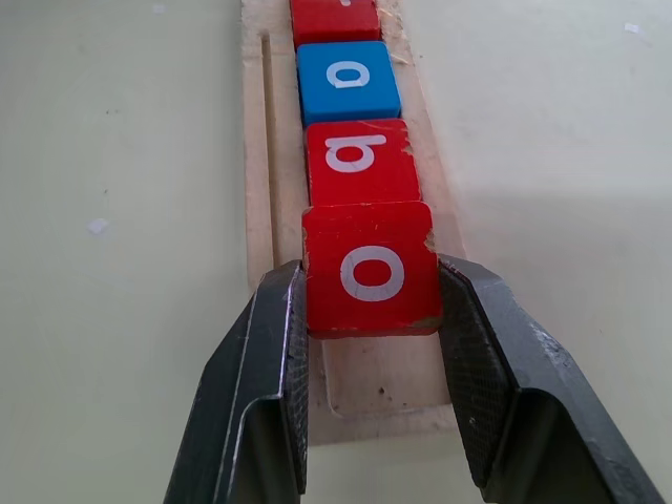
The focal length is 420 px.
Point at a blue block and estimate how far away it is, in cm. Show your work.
Position in the image: (347, 78)
Edge pixels: (299, 85), (394, 77)
Size in the image = sqrt((394 - 299)**2 + (85 - 77)**2) = 95 px
Physical size ~ 3.0 cm
Distance = focal length * physical size / size in the image = 420 * 3.0 / 95 = 13.3 cm
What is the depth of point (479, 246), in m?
0.119
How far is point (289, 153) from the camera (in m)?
0.125
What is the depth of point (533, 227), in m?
0.121
